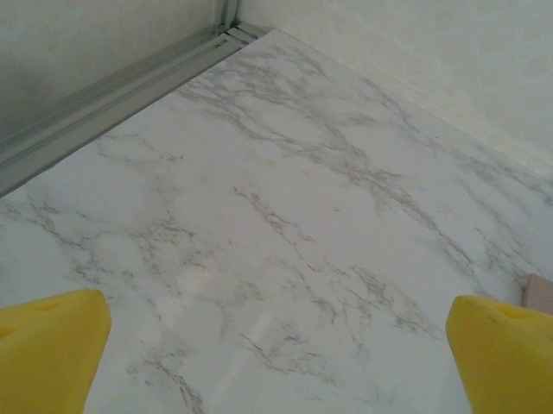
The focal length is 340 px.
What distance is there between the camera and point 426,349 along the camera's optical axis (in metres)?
0.29

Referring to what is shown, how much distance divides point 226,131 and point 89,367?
33.0cm

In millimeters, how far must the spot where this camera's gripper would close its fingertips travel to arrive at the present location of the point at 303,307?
203

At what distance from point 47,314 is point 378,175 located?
0.39 metres

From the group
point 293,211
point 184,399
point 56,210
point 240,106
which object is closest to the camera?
point 184,399

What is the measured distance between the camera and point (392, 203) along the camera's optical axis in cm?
39.0

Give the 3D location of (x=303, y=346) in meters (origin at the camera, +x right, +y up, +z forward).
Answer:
(0.023, -0.113, 0.269)

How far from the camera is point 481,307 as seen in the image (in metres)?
0.08

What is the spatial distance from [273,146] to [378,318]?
0.713 ft

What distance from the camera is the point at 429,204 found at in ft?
1.32

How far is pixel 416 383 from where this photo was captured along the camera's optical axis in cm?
27.4

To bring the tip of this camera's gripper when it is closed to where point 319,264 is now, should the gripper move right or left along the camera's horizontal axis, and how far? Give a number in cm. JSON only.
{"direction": "right", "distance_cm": 4.0}

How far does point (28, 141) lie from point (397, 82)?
0.49 metres

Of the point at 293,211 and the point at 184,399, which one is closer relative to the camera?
the point at 184,399

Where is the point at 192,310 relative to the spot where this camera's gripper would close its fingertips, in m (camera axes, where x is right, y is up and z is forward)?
(-0.066, -0.053, 0.170)

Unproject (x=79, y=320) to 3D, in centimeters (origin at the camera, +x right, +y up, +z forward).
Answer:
(-4.8, -2.8, 8.2)

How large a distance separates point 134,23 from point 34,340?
1.480 feet

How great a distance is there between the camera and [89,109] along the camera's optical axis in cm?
37.2

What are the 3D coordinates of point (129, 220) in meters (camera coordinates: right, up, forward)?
(-0.129, -0.013, 0.296)

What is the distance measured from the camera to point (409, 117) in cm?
50.3

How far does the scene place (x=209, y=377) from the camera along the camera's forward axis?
0.24m

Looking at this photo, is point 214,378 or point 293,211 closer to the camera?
point 214,378

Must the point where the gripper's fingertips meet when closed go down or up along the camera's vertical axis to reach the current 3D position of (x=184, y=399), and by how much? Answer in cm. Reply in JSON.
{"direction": "down", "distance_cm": 10.3}

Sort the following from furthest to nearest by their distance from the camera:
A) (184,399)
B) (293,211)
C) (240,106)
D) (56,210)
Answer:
(240,106) → (293,211) → (56,210) → (184,399)

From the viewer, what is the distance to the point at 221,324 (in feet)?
0.87

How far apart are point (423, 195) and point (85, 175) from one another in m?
0.37

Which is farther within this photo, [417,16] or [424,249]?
[417,16]
